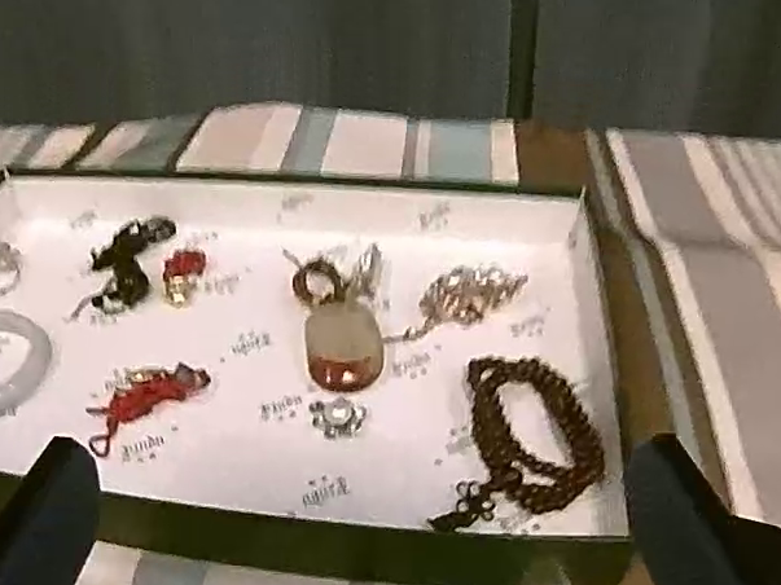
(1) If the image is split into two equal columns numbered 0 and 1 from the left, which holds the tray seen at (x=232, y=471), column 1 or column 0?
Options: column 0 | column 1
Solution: column 0
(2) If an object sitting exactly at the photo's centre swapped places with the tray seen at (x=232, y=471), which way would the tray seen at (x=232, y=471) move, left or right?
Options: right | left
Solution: right
